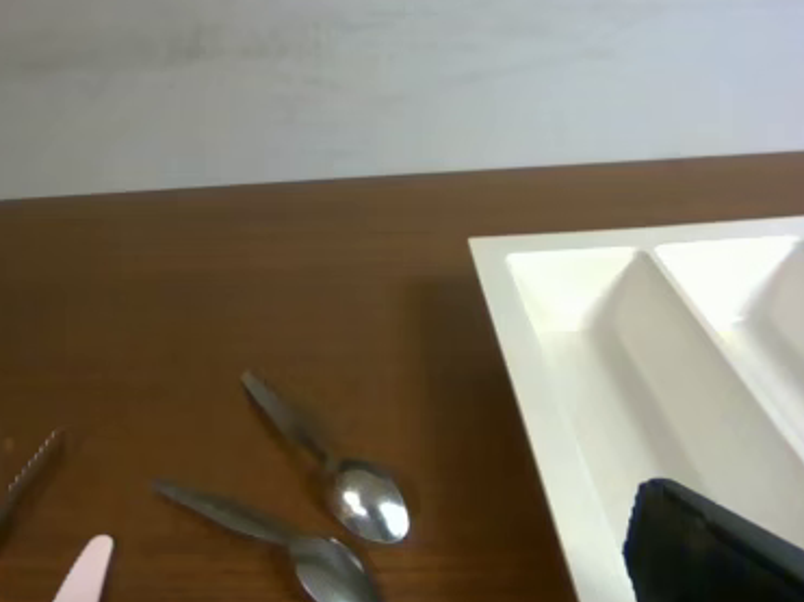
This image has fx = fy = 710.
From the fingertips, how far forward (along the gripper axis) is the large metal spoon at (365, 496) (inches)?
6.0
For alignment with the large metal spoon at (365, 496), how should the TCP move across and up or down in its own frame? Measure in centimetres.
right by 2.7, down by 14.3
